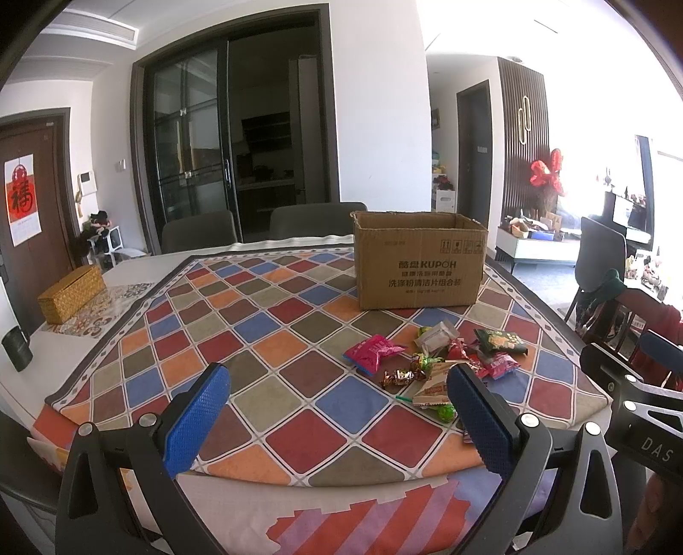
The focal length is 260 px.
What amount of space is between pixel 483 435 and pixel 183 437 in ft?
0.322

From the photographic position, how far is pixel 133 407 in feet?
0.861

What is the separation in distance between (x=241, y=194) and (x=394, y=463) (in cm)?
372.7

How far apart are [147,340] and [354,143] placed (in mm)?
1469

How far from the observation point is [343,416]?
0.274m

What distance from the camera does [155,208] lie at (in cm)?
163.3

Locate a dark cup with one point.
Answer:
(16, 348)

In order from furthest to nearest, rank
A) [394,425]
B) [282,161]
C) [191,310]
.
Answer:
[282,161] → [191,310] → [394,425]

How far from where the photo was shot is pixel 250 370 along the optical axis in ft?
1.132

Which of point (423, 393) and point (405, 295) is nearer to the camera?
point (423, 393)

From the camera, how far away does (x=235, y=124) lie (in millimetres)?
2940

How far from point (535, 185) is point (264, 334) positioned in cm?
294.2

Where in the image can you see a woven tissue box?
(70, 293)

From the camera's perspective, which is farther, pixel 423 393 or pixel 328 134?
pixel 328 134

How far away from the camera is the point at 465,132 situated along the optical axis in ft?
9.237

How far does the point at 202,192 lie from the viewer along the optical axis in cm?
163.7

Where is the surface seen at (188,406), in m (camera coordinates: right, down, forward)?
(-0.050, 0.039, 0.072)

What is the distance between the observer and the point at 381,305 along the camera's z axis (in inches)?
18.06

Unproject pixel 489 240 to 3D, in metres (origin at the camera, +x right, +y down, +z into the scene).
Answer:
(1.731, -0.559, 2.603)
